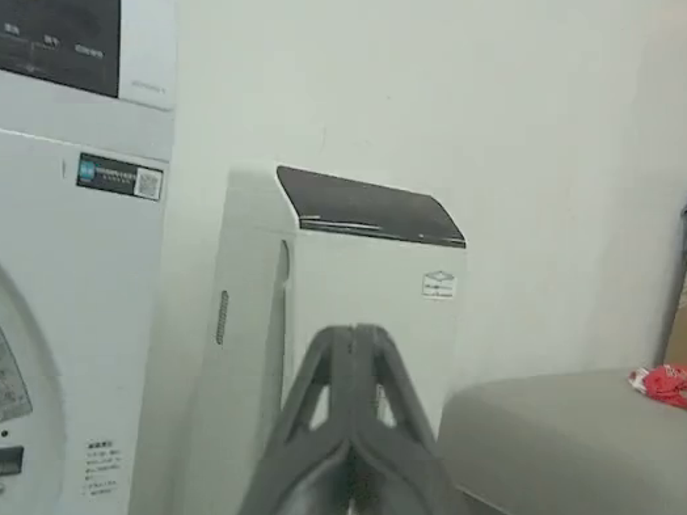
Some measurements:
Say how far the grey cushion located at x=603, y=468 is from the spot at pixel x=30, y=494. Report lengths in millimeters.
1081 mm.
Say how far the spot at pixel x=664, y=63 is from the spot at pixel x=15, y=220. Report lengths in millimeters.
2027 mm.
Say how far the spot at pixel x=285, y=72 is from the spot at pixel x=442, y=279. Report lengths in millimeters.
455 mm.
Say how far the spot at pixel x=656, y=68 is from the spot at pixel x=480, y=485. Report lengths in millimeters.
1375 mm.
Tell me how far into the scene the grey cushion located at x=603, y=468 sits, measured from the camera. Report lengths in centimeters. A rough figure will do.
123 cm.
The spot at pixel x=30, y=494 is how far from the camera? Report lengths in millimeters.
490 mm.
